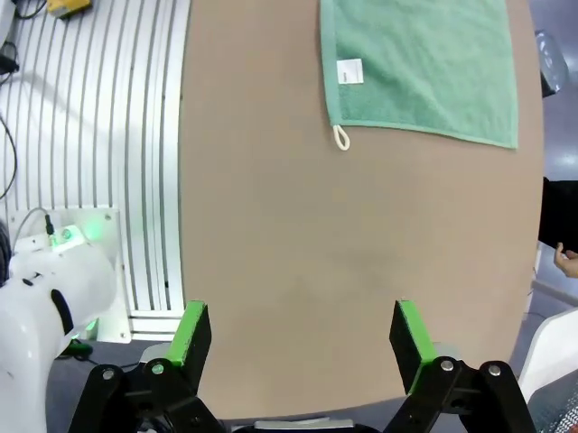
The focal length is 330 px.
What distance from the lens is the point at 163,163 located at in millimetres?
490

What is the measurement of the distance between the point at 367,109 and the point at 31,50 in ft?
1.991

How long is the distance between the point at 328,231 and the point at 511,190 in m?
0.328

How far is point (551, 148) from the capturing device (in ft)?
4.874

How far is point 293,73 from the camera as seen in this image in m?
0.371

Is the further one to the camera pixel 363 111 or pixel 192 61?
pixel 363 111

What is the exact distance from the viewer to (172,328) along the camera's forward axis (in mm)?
535

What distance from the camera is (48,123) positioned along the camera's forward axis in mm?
440

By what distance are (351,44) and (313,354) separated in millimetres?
424

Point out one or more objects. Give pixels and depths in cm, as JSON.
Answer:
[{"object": "towel", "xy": [424, 63], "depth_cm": 39.5}]

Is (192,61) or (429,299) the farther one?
(429,299)

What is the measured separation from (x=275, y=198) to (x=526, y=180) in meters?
0.434

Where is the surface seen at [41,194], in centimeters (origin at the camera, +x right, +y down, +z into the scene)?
(-43.7, -4.9, 45.7)

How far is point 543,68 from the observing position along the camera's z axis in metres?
0.940

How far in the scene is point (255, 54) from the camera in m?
0.360

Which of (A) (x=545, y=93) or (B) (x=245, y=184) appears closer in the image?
(B) (x=245, y=184)

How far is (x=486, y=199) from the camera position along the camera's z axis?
1.462ft

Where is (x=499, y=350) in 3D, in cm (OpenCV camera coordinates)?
(40.9, 25.1, 51.2)
